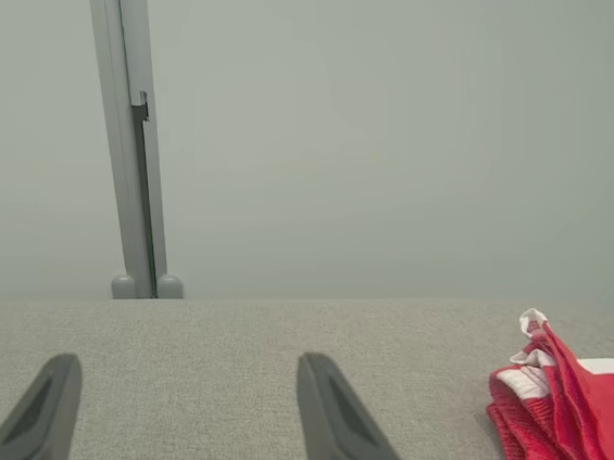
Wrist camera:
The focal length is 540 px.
### depth of the spot at <408, 305>
Use centimetres.
approximately 50.5 centimetres

### what depth is the spot at <304, 82> at
Use centimetres.
approximately 72.1 centimetres

### Compute the norm of the vector from the spot at <487, 273> to the spot at <456, 58>. Use centimetres.
approximately 30.3 centimetres

### Based on this photo, what's the distance between the spot at <323, 258> and the spot at <304, 82> in centimetres?
approximately 24.5 centimetres

### Could you estimate how far the spot at <323, 258> is from the camera in centimetres?
approximately 81.5 centimetres

### How far off is the spot at <556, 228> from whoever took this picture in centimetres?
approximately 83.1 centimetres

### Estimate depth: the spot at <487, 273>. Use centimetres.
approximately 84.7 centimetres

